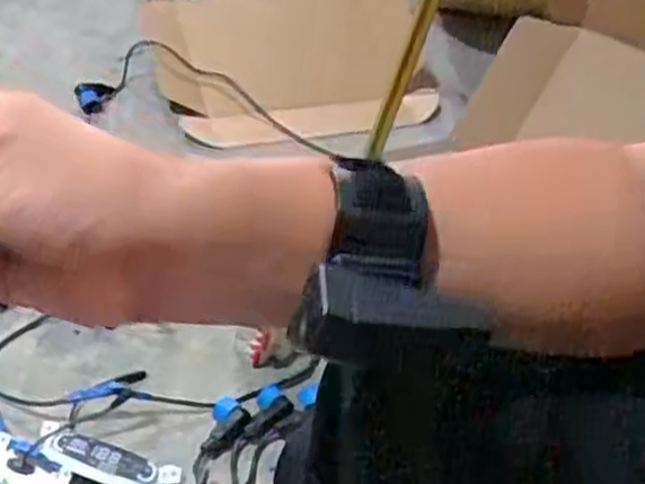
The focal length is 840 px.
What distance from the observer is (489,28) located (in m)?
1.973

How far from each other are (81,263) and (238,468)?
0.650 m

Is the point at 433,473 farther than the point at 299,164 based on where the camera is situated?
Yes

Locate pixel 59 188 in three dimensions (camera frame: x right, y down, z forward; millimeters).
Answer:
(-92, -18, 290)

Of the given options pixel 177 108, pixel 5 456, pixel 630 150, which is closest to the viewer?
pixel 630 150

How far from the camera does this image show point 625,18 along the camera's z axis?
1254mm

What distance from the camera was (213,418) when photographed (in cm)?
97.1

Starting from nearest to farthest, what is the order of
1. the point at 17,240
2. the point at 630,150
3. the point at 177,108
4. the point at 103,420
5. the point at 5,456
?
the point at 17,240
the point at 630,150
the point at 5,456
the point at 103,420
the point at 177,108

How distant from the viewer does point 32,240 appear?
29.3 cm

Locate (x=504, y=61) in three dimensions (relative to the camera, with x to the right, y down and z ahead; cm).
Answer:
(28.2, -27.8, 135.6)

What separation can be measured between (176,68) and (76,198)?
4.071 ft

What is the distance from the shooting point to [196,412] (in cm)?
96.9

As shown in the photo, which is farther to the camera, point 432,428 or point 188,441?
point 188,441

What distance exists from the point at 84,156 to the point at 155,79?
127.9 cm

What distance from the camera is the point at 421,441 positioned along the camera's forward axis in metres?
0.417

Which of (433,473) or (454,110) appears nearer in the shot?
(433,473)

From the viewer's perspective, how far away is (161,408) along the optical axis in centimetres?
96.0

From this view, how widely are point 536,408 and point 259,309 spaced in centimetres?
15.0

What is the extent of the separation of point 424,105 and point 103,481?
99.2 cm

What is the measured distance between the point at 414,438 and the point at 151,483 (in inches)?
20.77

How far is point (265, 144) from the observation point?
1.484 metres

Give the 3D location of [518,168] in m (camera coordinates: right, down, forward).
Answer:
(0.086, -0.032, 0.382)

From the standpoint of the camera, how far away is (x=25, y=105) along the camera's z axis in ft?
1.016
